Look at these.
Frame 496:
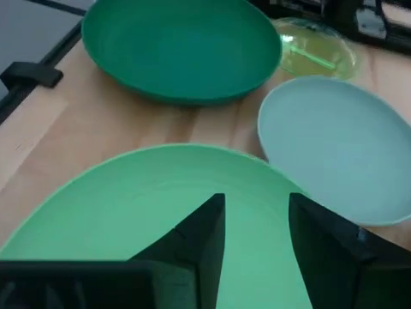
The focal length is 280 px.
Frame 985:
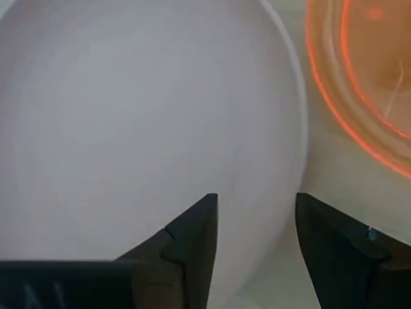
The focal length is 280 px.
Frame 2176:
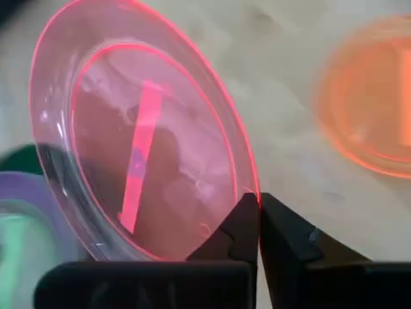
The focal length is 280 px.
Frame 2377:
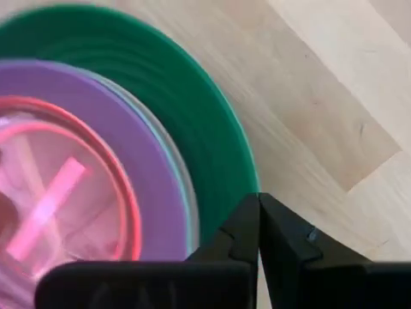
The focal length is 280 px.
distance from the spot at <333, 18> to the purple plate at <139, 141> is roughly 15cm
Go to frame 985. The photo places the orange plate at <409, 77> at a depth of 11cm.
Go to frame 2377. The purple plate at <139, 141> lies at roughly 15cm from the camera.
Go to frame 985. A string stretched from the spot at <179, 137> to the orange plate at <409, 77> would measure 10cm.
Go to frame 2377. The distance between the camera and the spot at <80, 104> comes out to 16cm.
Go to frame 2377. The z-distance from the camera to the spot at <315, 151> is 19cm.
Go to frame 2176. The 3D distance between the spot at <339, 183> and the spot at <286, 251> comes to 19cm.
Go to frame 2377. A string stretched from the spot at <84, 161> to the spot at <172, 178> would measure 5cm.
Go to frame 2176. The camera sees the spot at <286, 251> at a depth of 7cm.
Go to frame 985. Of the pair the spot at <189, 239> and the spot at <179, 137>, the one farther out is the spot at <179, 137>.
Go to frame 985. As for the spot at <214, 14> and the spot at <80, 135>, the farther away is the spot at <80, 135>.
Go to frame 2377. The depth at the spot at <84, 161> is 16cm.
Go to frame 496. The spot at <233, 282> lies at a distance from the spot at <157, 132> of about 16cm.
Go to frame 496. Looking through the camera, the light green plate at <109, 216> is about 22cm away.
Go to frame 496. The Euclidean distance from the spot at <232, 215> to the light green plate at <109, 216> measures 10cm.
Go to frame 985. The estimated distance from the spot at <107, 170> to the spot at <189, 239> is 10cm.
